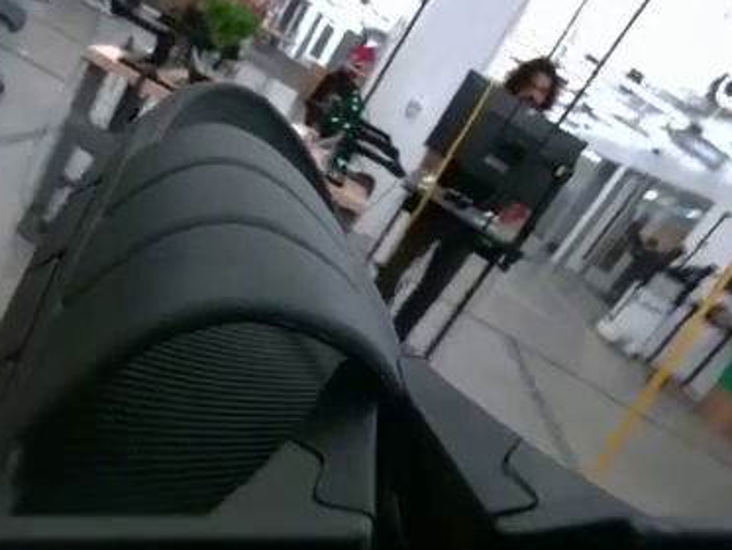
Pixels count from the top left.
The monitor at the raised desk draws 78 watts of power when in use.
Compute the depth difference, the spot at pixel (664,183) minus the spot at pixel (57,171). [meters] 2.81 m
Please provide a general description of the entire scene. The tilted view shows a bright indoor workspace with a pale floor, desks and various equipment. A large dark, arched object with a ribbed interior fills the foreground on the left. Behind it, a person with dark hair stands at a raised desk, partly hidden by a monitor.
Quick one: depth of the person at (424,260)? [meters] 3.17 m
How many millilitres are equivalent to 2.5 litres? There are 2,500 millilitres in 2.5 litres.
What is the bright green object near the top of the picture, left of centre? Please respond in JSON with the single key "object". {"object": "plant"}
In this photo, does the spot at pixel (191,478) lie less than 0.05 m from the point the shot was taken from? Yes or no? no
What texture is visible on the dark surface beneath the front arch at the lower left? Fine, parallel ridges
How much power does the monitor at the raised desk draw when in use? The monitor draws 78 watts when in use.
